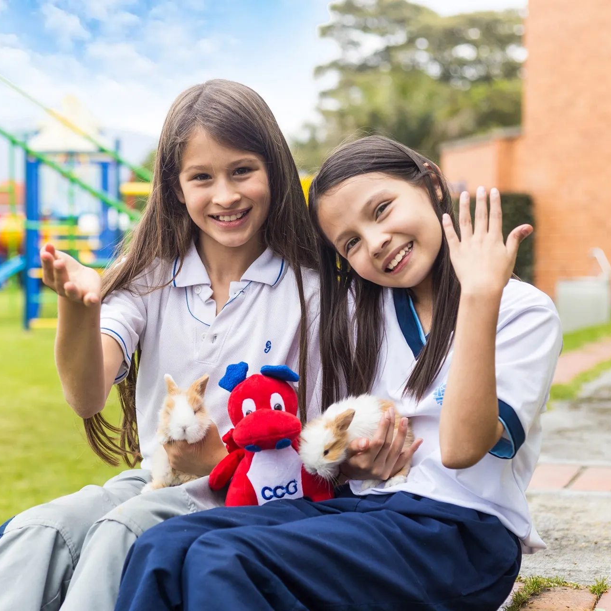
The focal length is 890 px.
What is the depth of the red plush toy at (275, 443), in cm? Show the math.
Opposite edges: (265, 365), (265, 503)
Physical span ≈ 23.1 cm
Span in the image = 503 − 365 = 138 px
Distance from the camera = focal length × physical span / span in the image = 890 × 23.1 / 138 = 149.0 cm
